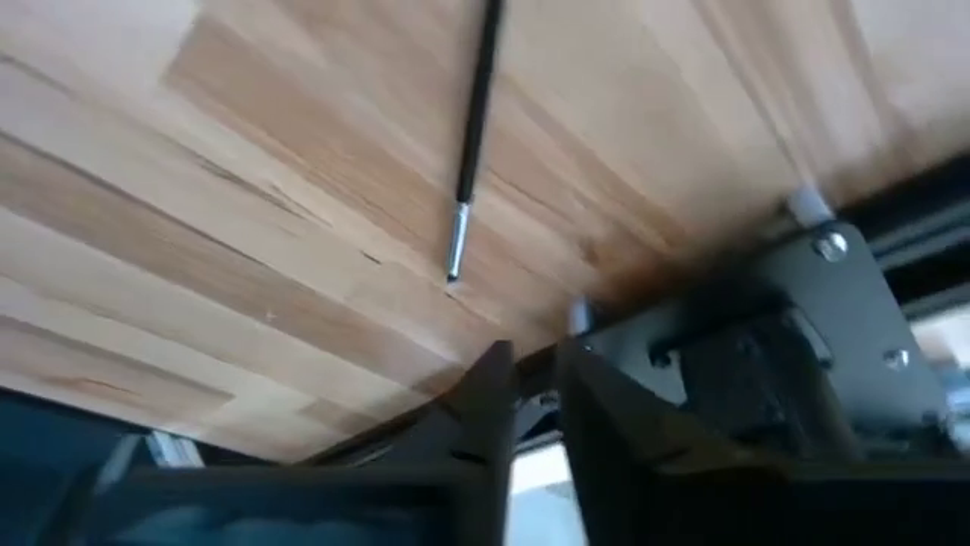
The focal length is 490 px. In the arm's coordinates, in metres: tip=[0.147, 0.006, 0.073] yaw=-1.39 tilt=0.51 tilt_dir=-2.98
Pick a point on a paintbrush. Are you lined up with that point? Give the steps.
Paintbrush: at (473, 137)
Where the gripper would land: (529, 130)
Error right in the picture: about -0.019 m
Error up in the picture: about -0.002 m
Picture right, in the arm's axes = (cos(yaw), sin(yaw)) = (cos(-1.39), sin(-1.39)) = (0.180, -0.984)
Picture up, in the arm's axes = (-sin(yaw), cos(yaw)) = (0.984, 0.180)
Move = error right * picture right + error up * picture up = -0.019 * (0.180, -0.984) + (-0.002) * (0.984, 0.180) = (-0.005, 0.018) m
Goal = tip + move = (0.147, 0.006) + (-0.005, 0.018) = (0.142, 0.024) m
Distance to move = sqrt((-0.005)^2 + 0.018^2) = 0.019 m
Lined up (within 0.02 m)? 0.019 < 0.02, so yes
